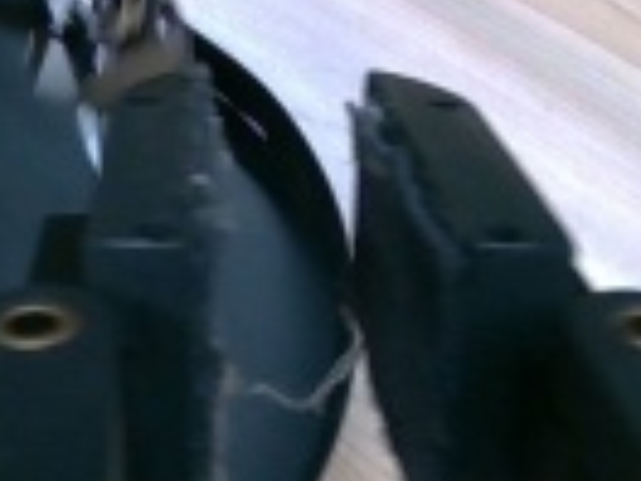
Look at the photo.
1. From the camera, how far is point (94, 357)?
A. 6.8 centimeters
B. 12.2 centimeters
A.
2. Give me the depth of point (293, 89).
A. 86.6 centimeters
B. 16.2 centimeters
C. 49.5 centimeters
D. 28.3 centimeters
D.
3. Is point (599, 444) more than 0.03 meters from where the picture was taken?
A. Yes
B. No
A.
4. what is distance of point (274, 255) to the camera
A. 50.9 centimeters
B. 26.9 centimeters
B.
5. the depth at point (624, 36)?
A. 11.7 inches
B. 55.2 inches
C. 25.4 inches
A.
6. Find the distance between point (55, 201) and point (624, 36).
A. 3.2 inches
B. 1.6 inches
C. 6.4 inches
C.
